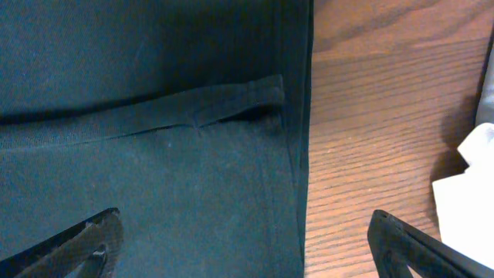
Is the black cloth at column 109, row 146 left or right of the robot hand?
left

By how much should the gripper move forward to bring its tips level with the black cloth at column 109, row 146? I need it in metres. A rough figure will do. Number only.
0.06

